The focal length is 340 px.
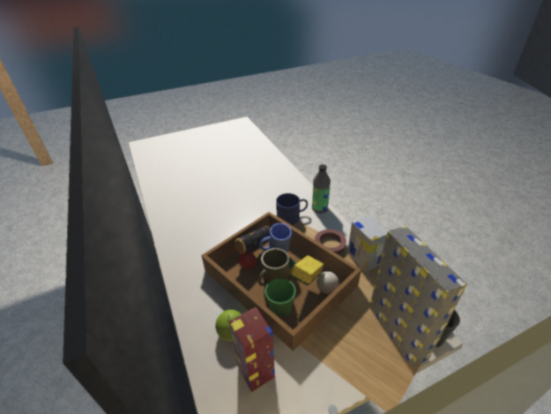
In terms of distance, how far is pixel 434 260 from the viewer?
0.73 metres

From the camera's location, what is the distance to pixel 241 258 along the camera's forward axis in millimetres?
1093

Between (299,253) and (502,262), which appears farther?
(502,262)

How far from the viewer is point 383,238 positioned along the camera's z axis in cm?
104.1

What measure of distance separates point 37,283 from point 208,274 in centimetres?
172.3

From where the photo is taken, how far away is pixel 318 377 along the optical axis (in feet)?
2.79

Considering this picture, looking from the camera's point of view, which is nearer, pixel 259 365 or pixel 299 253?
pixel 259 365

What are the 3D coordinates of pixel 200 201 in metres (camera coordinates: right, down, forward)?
(-0.314, -0.022, 1.423)

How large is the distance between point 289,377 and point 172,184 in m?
0.99

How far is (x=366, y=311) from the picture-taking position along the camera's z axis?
0.99 meters

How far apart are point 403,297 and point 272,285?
35.7 centimetres

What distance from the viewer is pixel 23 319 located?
2.00m

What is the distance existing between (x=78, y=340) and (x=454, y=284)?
0.66m

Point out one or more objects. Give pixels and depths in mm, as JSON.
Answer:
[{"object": "ball", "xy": [327, 282], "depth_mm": 1000}, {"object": "box", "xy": [367, 243], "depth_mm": 1041}, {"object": "cup", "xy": [280, 294], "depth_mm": 1013}]

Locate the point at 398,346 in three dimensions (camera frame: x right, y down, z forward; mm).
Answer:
(326, 371, 904)

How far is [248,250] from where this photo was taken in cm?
108.3

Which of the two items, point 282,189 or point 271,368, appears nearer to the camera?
point 271,368

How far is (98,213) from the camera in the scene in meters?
0.59
